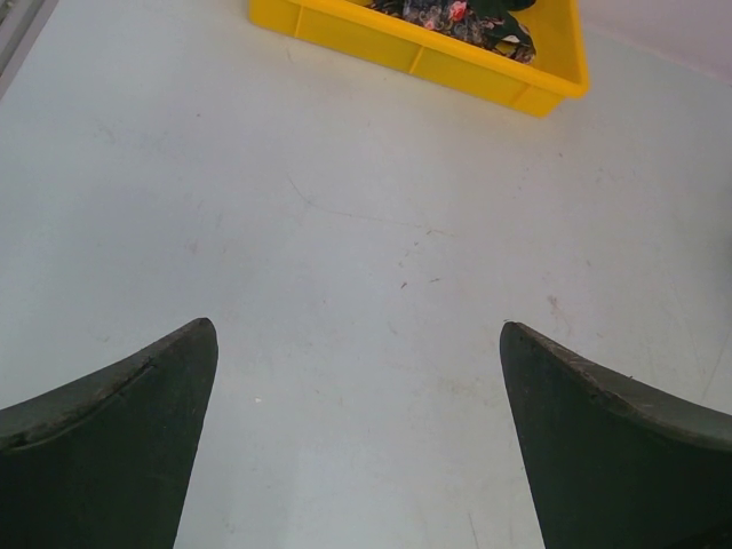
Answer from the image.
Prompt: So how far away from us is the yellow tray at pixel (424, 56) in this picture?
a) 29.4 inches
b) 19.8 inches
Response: b) 19.8 inches

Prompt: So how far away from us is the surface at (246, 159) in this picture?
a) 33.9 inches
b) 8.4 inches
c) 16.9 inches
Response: c) 16.9 inches

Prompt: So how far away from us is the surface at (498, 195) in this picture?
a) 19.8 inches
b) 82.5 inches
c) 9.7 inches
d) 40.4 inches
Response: a) 19.8 inches

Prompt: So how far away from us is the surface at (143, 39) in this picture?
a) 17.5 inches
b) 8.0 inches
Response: a) 17.5 inches

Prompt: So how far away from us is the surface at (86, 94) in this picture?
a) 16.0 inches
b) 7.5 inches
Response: a) 16.0 inches

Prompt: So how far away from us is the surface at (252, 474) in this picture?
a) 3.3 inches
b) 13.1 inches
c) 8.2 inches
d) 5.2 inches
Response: b) 13.1 inches

